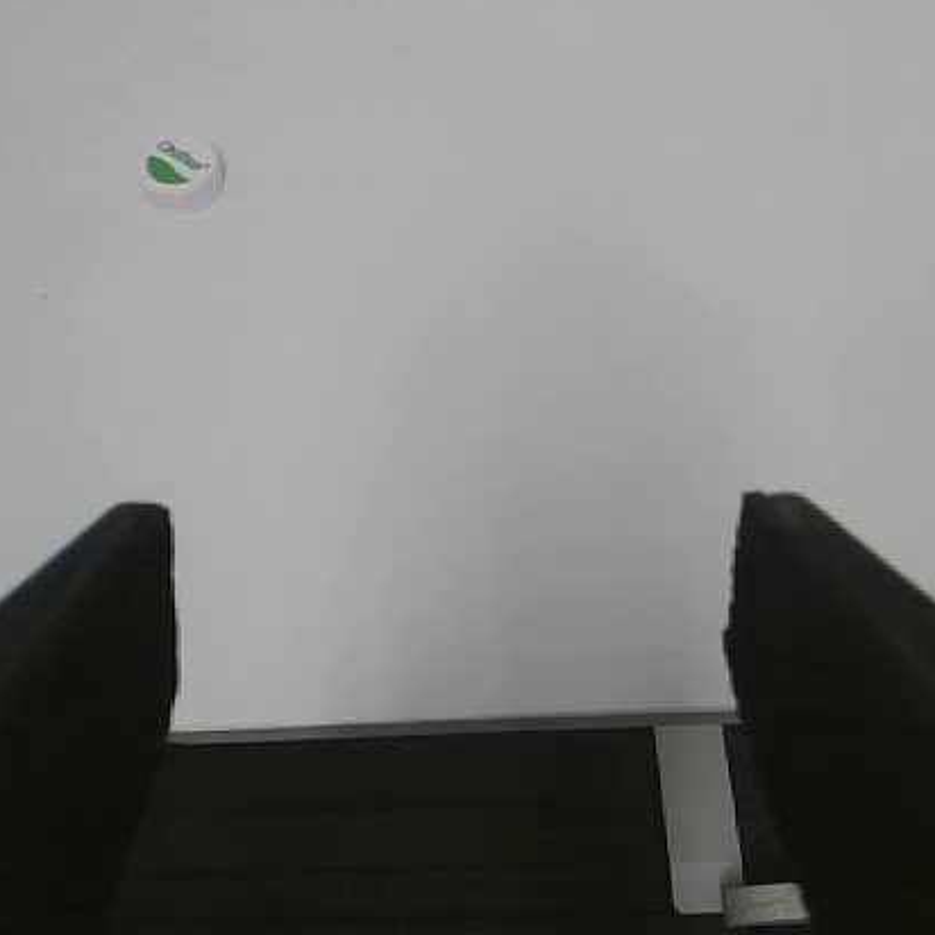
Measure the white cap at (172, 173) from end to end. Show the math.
Actual size: about 3.1 cm
Endpoints: (141, 173), (221, 173)
Size in the image = 221 - 141 = 80 px
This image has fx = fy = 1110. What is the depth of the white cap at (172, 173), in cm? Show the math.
Depth = focal length * actual size / size in the image = 1110 * 3.1 / 80 = 43.0 cm
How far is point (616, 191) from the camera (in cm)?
44.4
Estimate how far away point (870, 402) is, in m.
0.396
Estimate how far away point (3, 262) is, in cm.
42.5
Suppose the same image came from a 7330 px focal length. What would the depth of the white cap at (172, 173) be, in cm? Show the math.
Depth = focal length * actual size / size in the image = 7330 * 3.1 / 80 = 284.0 cm
